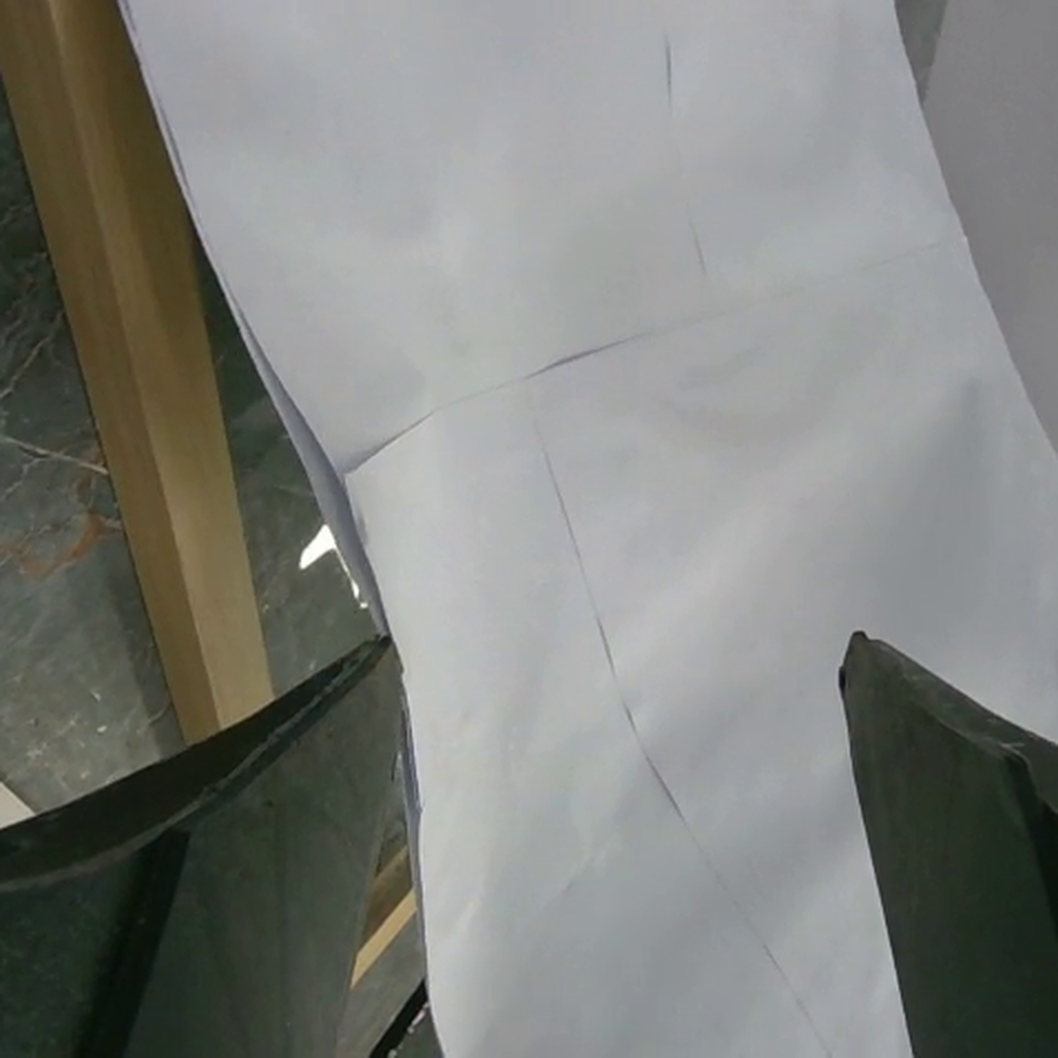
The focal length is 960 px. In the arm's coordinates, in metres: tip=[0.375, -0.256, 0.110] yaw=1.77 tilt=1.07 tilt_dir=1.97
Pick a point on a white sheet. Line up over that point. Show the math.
White sheet: at (505, 173)
Going straight down, the gripper lands at: (220, 481)
Gap right in the image ≈ 0.083 m
Gap up in the image ≈ 0.033 m
Image right, in the arm's axes = (cos(yaw), sin(yaw)) = (cos(1.77), sin(1.77)) = (-0.198, 0.980)
Image up, in the arm's axes = (-sin(yaw), cos(yaw)) = (-0.980, -0.198)
Move = gap right · image right + gap up · image up = 0.083 · (-0.198, 0.980) + 0.033 · (-0.980, -0.198) = (-0.049, 0.075) m
New position = tip + move = (0.375, -0.256) + (-0.049, 0.075) = (0.326, -0.181) m
Distance to move = √((-0.049)² + 0.075²) = 0.090 m
Lined up before moving (within 0.02 m)? 0.090 ≥ 0.02, so no
